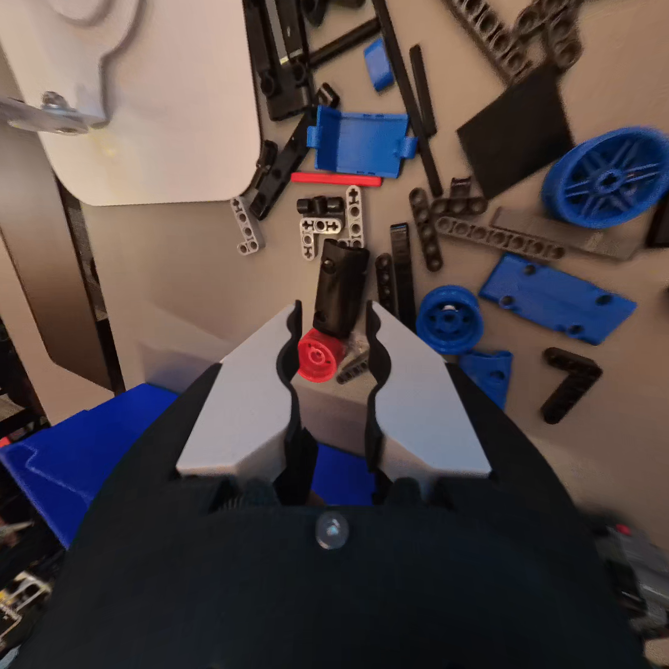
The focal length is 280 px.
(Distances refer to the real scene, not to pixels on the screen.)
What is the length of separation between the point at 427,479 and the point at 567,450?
6.13 inches

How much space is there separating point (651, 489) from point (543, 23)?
8.89 inches

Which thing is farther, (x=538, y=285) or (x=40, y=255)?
(x=40, y=255)

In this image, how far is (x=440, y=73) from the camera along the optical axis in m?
0.113

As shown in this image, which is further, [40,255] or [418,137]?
[40,255]

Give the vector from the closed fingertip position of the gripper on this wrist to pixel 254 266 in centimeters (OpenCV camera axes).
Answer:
(-5.2, -2.9, 3.0)

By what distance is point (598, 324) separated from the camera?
0.125m

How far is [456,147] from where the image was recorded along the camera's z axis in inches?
4.79

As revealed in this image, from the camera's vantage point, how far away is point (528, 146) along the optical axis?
10.9 centimetres

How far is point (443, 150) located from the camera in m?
0.123

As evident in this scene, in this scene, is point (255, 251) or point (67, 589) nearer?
point (67, 589)

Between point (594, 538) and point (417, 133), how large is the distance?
0.234 m

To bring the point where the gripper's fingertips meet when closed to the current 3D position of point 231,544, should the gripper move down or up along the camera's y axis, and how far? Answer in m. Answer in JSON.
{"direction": "down", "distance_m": 0.051}

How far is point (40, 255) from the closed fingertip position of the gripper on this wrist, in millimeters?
286

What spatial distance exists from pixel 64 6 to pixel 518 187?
0.773 ft

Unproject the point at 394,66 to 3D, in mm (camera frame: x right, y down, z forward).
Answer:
(24, -109, 113)

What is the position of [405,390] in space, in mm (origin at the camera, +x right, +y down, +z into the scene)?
(21, 16, 83)

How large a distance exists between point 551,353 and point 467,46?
13.5 centimetres

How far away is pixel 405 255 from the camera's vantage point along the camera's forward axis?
0.140 metres

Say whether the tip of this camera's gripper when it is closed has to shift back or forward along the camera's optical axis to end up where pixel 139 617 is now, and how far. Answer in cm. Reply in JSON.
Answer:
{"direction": "back", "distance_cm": 11.2}

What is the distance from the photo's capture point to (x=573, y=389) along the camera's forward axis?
0.461 feet

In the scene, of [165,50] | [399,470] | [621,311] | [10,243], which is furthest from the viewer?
[10,243]

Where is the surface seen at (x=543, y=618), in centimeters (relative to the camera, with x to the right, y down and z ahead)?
(2.9, 4.0, 4.0)

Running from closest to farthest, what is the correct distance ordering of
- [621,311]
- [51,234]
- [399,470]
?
[399,470] < [621,311] < [51,234]

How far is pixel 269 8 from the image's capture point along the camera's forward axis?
0.379 feet

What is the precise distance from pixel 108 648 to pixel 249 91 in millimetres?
188

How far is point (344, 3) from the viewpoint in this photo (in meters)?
0.111
